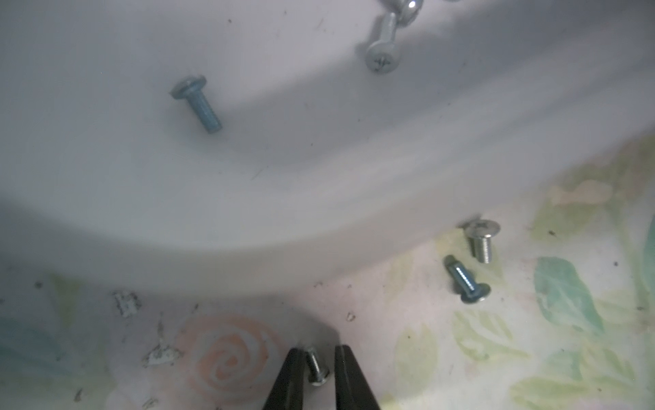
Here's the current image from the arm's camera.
Query: Tell me how the hand must move, in its own frame, to be at the storage box seen at (248, 198).
Result: 2.8 cm to the left, 5.5 cm up, 1.8 cm forward.
